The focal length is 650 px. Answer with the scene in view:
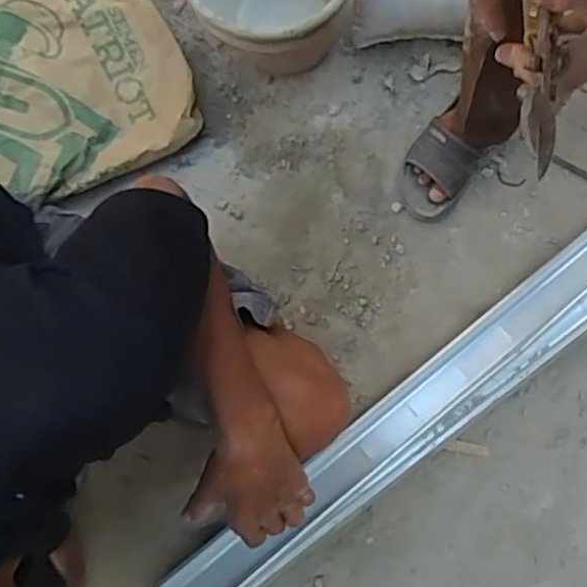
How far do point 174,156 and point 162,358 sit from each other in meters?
0.692

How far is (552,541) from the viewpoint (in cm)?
94.0

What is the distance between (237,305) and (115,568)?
513mm

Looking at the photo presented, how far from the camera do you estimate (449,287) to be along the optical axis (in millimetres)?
1021

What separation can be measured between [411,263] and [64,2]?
0.676 m

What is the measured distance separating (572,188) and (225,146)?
0.588 m

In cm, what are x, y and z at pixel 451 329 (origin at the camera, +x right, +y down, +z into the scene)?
(25.7, 5.5, 101.5)

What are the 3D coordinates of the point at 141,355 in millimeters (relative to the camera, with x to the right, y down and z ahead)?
(-95, 39, 454)

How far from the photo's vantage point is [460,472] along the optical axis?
975mm

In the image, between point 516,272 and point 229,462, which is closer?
point 229,462

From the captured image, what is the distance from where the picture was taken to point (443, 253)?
102.6cm

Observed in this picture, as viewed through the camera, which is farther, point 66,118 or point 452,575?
point 66,118

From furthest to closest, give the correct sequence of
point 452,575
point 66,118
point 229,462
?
1. point 66,118
2. point 452,575
3. point 229,462

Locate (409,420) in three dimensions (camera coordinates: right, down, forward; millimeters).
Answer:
(175, 183, 944)

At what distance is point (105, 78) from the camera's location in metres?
1.080

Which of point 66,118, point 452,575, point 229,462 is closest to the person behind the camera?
point 229,462

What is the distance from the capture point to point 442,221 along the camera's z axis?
40.68 inches

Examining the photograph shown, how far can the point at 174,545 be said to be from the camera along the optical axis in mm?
971

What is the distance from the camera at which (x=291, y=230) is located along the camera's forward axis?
1.068 meters

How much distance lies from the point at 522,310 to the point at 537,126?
2.147 feet

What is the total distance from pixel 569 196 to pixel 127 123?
731 millimetres

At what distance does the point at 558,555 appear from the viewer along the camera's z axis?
0.934 metres
